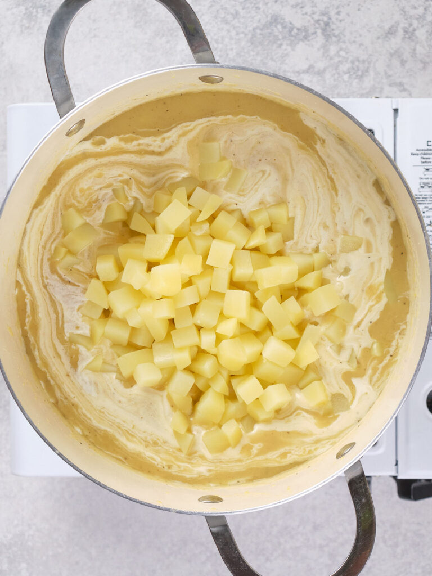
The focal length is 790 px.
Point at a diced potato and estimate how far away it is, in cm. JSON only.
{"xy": [134, 360], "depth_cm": 49.4}
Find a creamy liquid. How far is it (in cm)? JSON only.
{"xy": [270, 178], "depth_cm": 49.8}
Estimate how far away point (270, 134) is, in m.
0.490
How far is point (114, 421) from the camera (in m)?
0.498
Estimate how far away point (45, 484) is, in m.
0.612
